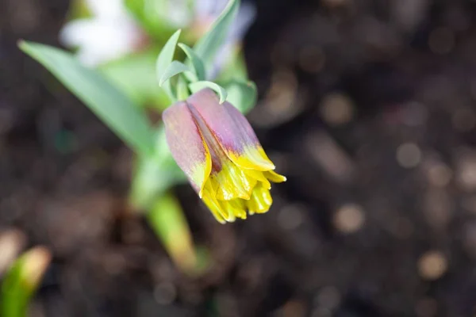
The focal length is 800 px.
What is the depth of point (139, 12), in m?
0.267
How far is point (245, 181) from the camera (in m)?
0.166
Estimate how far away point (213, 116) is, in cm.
16.9
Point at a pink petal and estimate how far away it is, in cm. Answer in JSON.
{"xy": [187, 144], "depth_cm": 16.7}
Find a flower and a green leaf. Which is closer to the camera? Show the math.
Flower: pixel (220, 156), depth: about 16.8 cm
Green leaf: pixel (97, 95), depth: about 19.4 cm
Compare the depths: 16.8 < 19.4
Answer: flower
